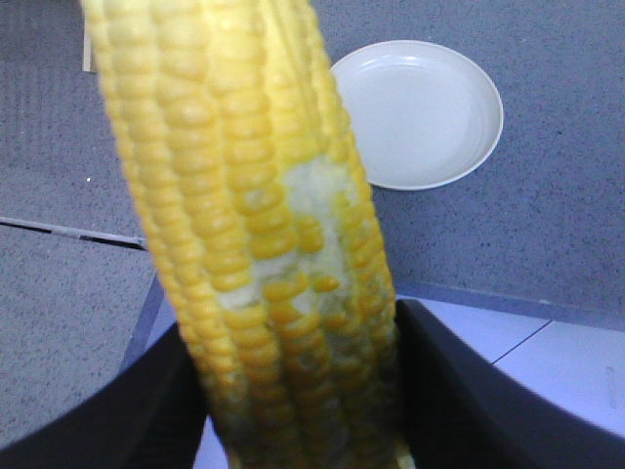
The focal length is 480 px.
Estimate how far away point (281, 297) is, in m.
0.089
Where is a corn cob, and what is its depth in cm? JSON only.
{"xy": [244, 171], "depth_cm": 8.3}
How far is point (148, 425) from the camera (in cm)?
7.3
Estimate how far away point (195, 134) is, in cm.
8.0
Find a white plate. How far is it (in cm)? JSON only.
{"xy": [426, 109], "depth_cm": 54.2}
